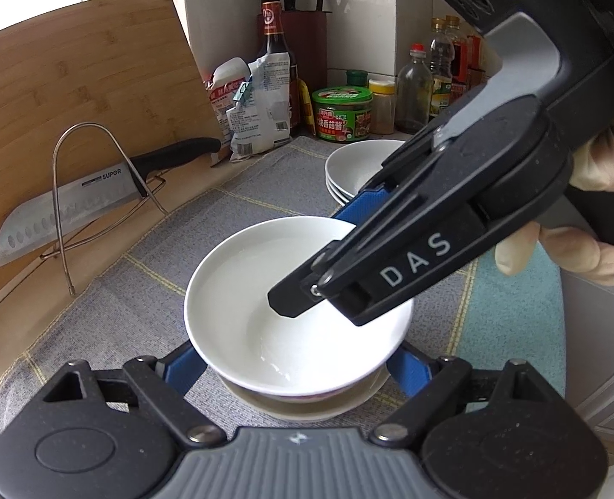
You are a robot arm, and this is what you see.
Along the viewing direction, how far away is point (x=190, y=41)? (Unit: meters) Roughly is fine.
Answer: 0.39 meters.
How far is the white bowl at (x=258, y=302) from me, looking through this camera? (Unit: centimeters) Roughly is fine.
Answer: 17 centimeters.
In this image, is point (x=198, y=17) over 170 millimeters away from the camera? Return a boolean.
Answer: True
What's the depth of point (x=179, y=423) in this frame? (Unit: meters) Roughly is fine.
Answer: 0.06 meters.
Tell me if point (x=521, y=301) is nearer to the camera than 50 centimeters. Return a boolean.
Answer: True
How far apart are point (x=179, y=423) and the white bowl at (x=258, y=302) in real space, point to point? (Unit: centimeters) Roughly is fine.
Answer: 11 centimeters.
